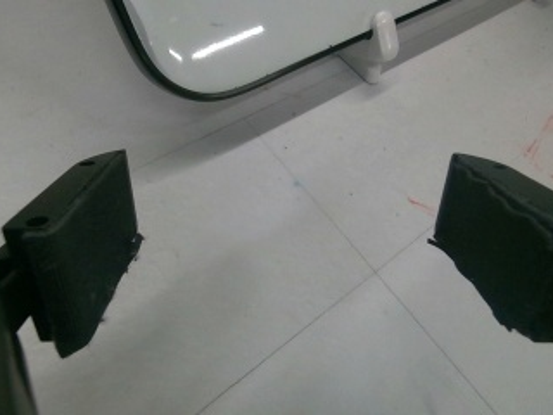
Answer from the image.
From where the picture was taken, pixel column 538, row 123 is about 0.212 meters away.
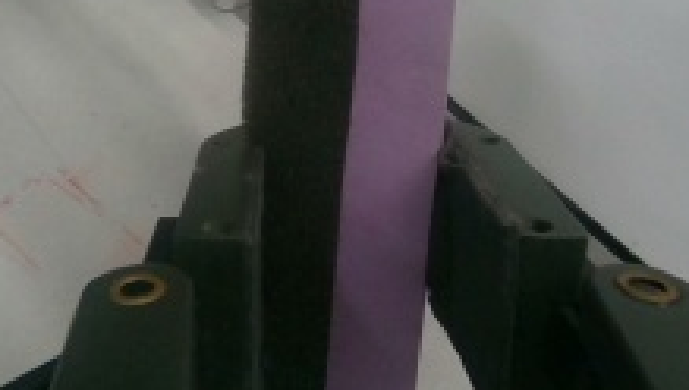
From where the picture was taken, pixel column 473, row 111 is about 0.186 meters away.
